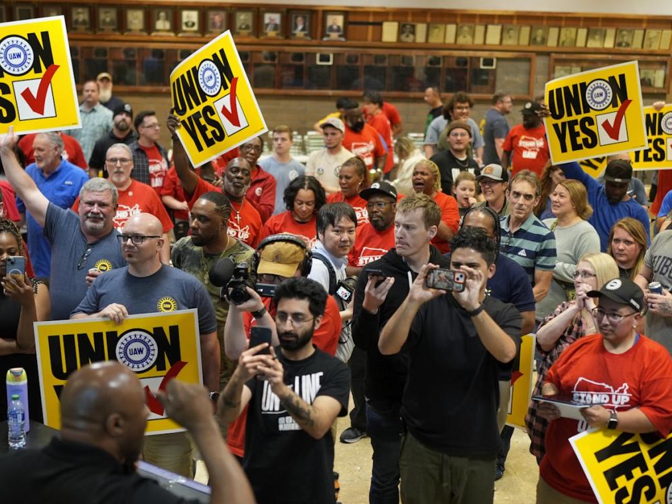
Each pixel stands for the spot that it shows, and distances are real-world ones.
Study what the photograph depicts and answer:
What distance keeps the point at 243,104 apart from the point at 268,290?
303 cm

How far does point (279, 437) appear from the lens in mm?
3431

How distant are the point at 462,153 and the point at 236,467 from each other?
270 inches

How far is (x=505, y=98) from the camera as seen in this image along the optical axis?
12881 millimetres

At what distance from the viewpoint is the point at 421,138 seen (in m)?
15.8

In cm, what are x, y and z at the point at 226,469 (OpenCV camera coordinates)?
(-31, 62, 244)

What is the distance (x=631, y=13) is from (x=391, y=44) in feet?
15.5

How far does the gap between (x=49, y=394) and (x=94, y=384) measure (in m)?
2.16

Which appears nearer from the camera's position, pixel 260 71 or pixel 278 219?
pixel 278 219

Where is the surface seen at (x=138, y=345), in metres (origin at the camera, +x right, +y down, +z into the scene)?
(-1.01, 0.48, 4.39)

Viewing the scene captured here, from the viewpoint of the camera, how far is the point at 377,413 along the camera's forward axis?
454 centimetres

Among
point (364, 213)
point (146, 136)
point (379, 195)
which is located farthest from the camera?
point (146, 136)

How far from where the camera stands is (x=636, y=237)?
5422mm

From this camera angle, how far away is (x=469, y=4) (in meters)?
16.4

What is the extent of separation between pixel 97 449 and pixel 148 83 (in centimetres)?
1423

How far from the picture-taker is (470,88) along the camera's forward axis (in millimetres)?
16601

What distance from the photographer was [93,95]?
11120 millimetres

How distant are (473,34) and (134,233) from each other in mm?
13214

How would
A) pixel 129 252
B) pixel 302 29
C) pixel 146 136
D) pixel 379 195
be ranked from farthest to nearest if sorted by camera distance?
1. pixel 302 29
2. pixel 146 136
3. pixel 379 195
4. pixel 129 252

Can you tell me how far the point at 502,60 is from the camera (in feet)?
54.4

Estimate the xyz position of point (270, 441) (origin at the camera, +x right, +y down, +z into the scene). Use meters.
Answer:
(-0.26, 0.76, 3.44)

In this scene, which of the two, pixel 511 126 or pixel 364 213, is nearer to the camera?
pixel 364 213
